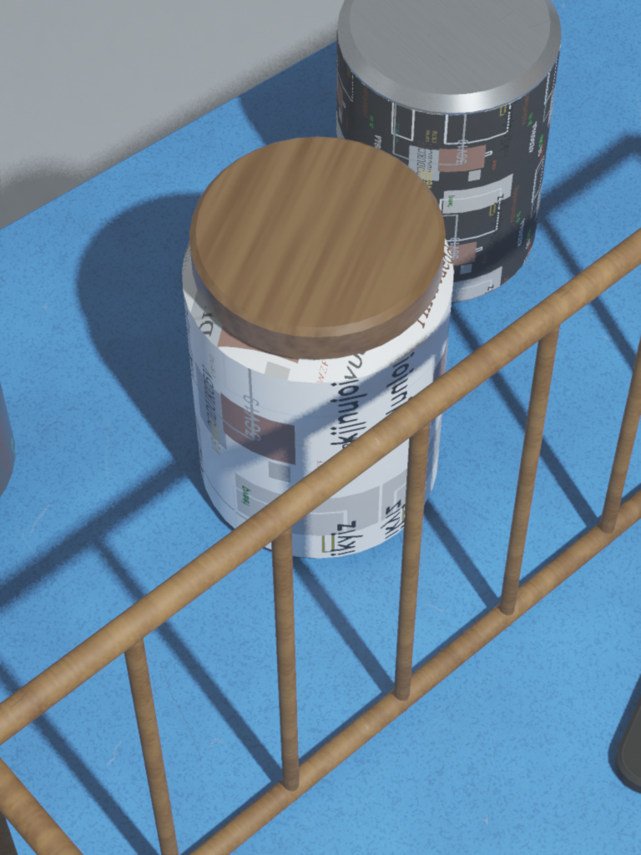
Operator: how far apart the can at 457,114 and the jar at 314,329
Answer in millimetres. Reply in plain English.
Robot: The can at 457,114 and the jar at 314,329 are 114 millimeters apart.
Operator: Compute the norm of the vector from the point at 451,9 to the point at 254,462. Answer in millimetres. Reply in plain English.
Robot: The actual distance between the point at 451,9 and the point at 254,462 is close to 165 millimeters.
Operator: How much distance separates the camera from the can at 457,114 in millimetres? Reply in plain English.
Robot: In camera coordinates, the can at 457,114 has a depth of 652 millimeters.
